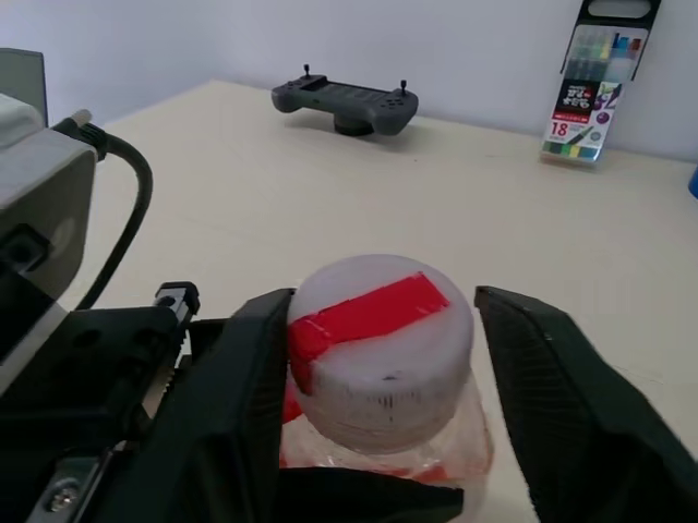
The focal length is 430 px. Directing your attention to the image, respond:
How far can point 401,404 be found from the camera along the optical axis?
81 millimetres

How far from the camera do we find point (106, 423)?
90 millimetres

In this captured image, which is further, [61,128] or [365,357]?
[61,128]

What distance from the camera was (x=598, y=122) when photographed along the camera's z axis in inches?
19.27

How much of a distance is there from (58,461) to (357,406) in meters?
0.07

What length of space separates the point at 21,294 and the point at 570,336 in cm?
11.2

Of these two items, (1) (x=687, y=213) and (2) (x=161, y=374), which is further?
(1) (x=687, y=213)

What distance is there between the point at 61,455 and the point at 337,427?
2.36 inches

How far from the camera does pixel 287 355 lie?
0.303 ft

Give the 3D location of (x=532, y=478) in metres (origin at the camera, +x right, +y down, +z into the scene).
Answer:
(0.033, 0.038, 0.075)

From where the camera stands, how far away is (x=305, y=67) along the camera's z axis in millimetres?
624

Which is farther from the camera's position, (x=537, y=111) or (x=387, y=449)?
(x=537, y=111)

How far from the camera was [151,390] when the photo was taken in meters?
0.11

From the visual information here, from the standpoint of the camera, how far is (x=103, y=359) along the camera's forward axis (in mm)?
103

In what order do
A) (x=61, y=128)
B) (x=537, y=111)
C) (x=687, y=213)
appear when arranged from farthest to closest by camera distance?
(x=537, y=111), (x=687, y=213), (x=61, y=128)

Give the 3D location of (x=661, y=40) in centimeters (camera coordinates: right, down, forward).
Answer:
(35.8, -25.1, 48.0)

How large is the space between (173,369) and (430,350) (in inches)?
3.04

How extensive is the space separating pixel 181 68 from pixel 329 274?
2.914 ft

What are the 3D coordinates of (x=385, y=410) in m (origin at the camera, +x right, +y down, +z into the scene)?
(0.008, 0.028, 0.082)

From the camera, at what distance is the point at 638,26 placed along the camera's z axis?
47.0 cm

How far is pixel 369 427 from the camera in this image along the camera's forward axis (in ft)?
0.28

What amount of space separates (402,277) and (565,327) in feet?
0.11

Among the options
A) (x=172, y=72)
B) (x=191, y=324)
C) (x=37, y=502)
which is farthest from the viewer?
(x=172, y=72)
